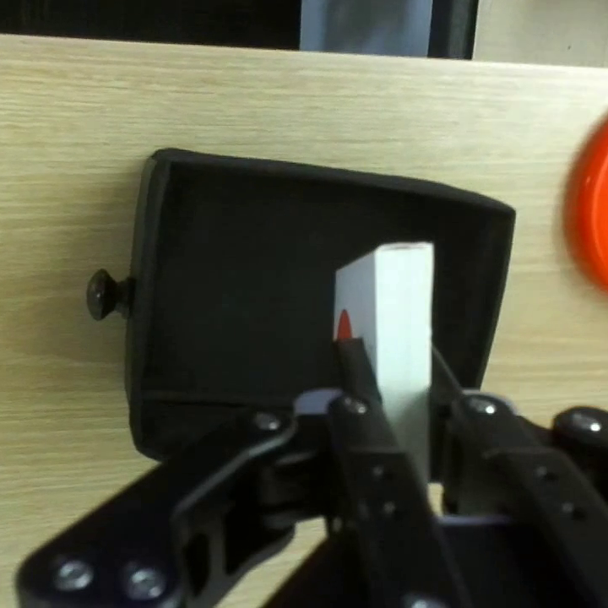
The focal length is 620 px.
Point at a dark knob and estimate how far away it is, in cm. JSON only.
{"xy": [109, 292], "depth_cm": 28.4}
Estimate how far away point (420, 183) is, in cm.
27.7
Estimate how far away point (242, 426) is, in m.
0.12
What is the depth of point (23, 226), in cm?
30.5
